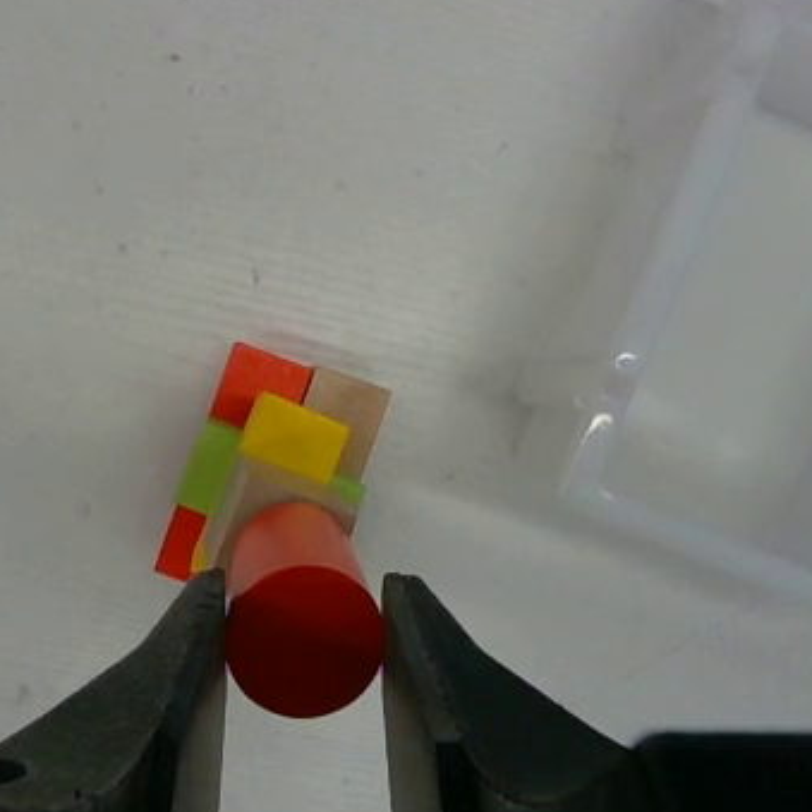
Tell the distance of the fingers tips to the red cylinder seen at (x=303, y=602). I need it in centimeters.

1.5cm

